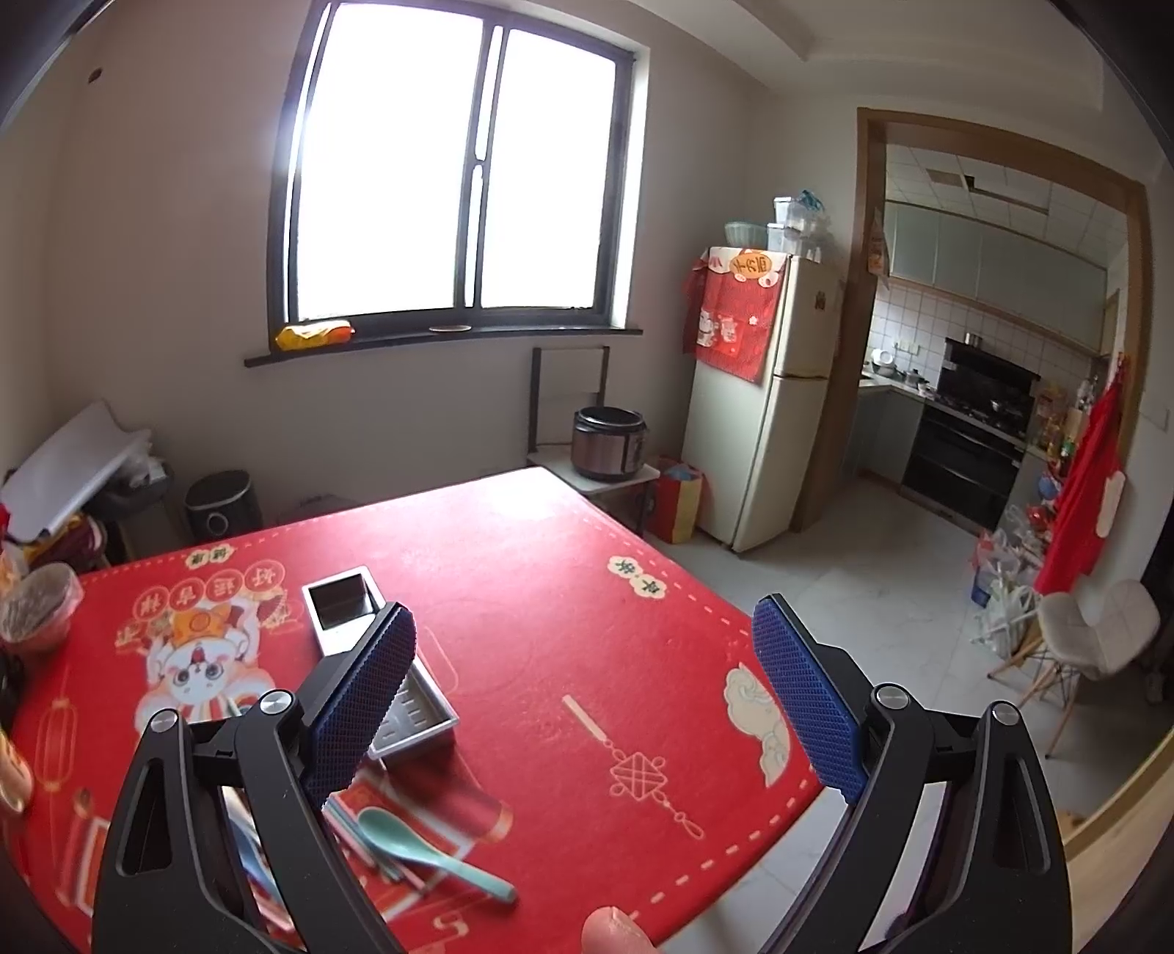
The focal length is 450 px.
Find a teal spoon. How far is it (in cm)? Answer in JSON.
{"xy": [381, 826], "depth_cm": 27.9}
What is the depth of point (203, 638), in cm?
42.7
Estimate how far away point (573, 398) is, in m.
1.866
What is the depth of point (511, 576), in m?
0.647
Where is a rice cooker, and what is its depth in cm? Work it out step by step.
Pixel: (609, 435)
Opposite edges: (571, 440), (643, 447)
Size in pixels = √((643 − 571)² + (447 − 440)²) = 72 px
True size ≈ 25.5 cm
Distance = focal length × true size ÷ size in pixels = 450 × 25.5 ÷ 72 = 159.4 cm
